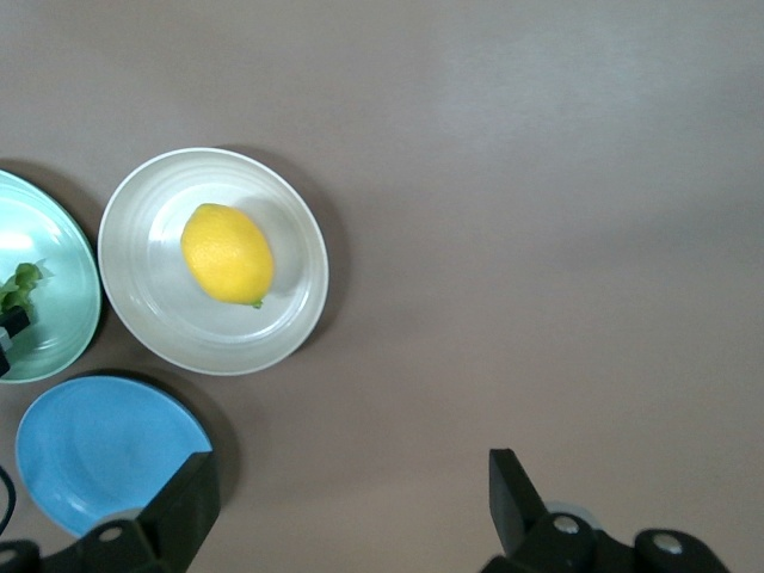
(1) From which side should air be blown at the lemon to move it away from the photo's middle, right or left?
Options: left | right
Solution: right
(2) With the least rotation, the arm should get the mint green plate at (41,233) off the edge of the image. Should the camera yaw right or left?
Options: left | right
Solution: right
